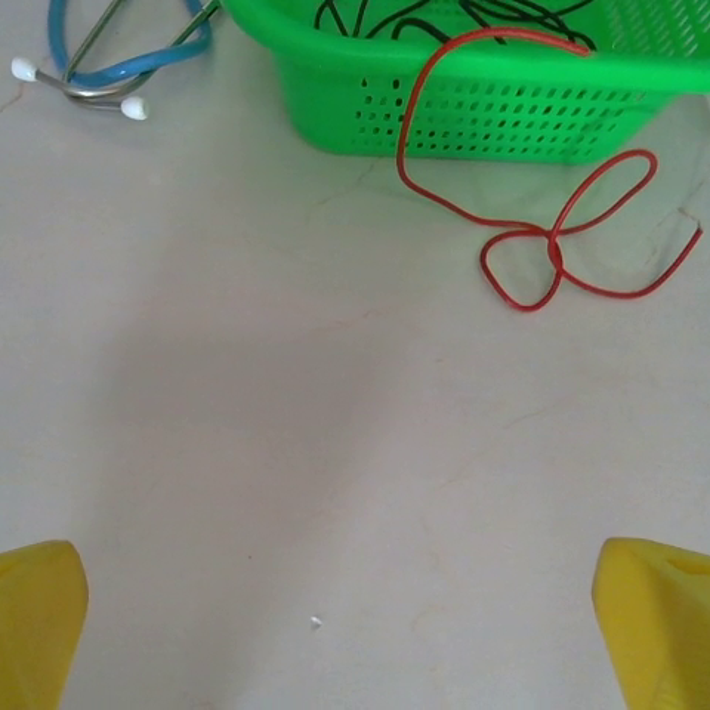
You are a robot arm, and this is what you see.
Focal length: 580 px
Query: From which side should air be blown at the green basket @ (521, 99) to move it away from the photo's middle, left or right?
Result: left
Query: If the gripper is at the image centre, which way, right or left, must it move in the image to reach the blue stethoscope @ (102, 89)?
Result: left
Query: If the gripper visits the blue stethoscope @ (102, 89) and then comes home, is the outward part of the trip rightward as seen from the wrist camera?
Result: no
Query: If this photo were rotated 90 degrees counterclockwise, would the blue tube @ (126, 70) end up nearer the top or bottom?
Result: bottom
